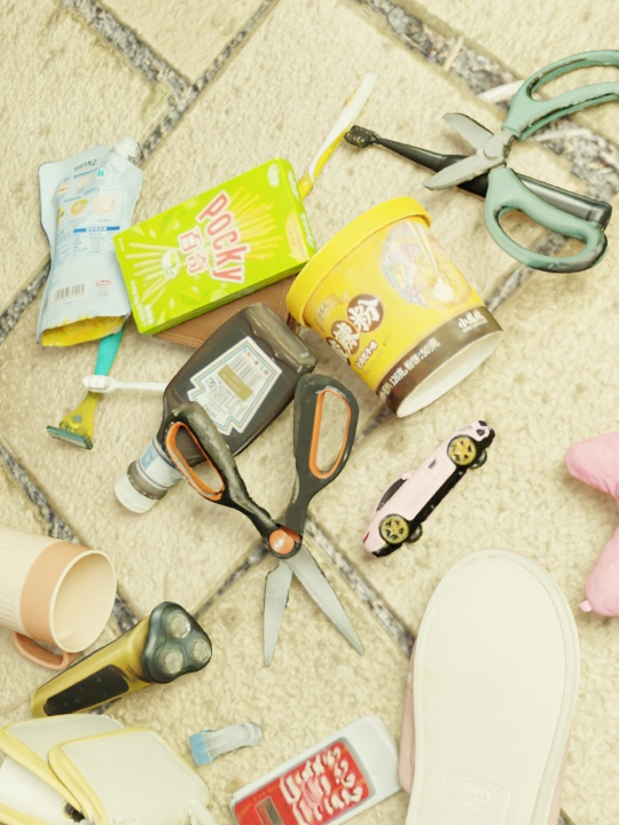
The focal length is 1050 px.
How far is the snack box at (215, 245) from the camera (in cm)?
81.4
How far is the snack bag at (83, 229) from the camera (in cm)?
91.2
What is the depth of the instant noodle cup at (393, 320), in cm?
73.7
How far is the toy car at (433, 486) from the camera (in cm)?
73.6
